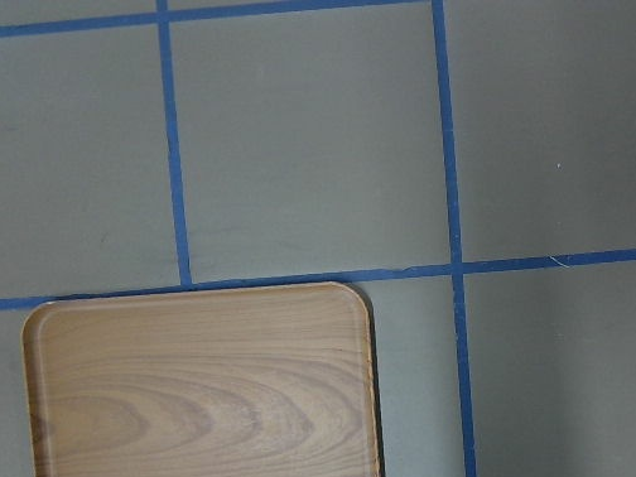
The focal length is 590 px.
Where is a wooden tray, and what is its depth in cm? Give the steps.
Pixel: (184, 406)
Opposite edges: (32, 426), (375, 403)
Span in pixels = sqrt((375 - 32)^2 + (426 - 403)^2) = 344 px
True span: about 31.2 cm
Depth = focal length * true span / span in pixels = 590 * 31.2 / 344 = 53.5 cm
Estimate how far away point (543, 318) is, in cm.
52.5
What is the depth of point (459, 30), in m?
0.515
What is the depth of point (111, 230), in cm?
52.5
